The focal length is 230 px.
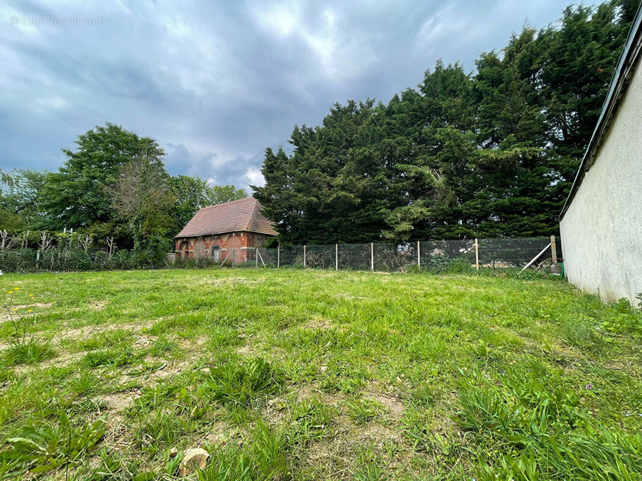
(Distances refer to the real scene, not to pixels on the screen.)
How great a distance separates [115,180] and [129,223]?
260 inches

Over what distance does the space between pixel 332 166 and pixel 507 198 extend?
977cm

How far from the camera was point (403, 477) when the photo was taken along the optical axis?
1.01 meters

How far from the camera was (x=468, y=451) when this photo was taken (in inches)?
43.9

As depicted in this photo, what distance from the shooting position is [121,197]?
16922mm

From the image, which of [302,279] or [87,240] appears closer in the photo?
[302,279]

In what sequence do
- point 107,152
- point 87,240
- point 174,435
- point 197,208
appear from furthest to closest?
point 197,208
point 107,152
point 87,240
point 174,435

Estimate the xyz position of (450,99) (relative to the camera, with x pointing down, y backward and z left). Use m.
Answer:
(-8.24, -13.36, -7.53)

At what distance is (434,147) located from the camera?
13.8 meters

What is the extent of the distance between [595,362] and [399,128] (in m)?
15.6

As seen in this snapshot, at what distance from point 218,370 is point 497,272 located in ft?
36.1

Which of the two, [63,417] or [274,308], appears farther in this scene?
[274,308]

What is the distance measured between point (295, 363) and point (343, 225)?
1302 centimetres

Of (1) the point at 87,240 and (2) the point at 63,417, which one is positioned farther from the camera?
(1) the point at 87,240

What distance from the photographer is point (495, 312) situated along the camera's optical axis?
3359 millimetres

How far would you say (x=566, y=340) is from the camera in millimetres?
2305

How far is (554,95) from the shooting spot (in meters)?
10.6

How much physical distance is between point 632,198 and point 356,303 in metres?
3.74

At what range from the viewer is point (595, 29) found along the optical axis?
1011 cm

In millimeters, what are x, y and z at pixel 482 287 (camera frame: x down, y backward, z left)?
(1211, -5867, -4141)

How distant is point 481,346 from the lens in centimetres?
215

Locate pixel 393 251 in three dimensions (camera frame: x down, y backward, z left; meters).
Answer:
(0.60, -12.32, -3.90)

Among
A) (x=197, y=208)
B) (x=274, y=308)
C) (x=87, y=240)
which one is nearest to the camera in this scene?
(x=274, y=308)
